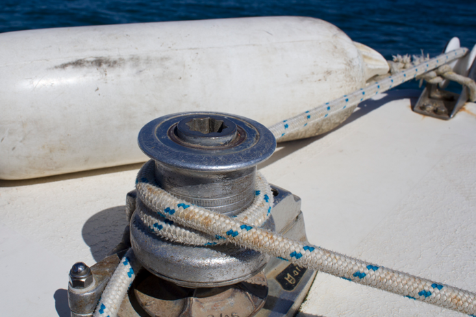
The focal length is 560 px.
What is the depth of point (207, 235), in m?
0.390
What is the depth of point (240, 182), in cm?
39.9
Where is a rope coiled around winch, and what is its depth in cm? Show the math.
Location: (198, 236)
Edges: (139, 216), (270, 210)
Size in pixels = √((270 − 139)² + (216 − 210)²) = 131 px
Physical size ≈ 9.4 cm
Distance = focal length × physical size ÷ size in pixels = 560 × 9.4 ÷ 131 = 40.2 cm
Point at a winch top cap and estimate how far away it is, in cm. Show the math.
Location: (206, 142)
Edges: (138, 139), (274, 144)
Size in pixels = √((274 − 138)² + (144 − 139)²) = 136 px
Physical size ≈ 9.4 cm
Distance = focal length × physical size ÷ size in pixels = 560 × 9.4 ÷ 136 = 38.7 cm
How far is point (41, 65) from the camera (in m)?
0.576
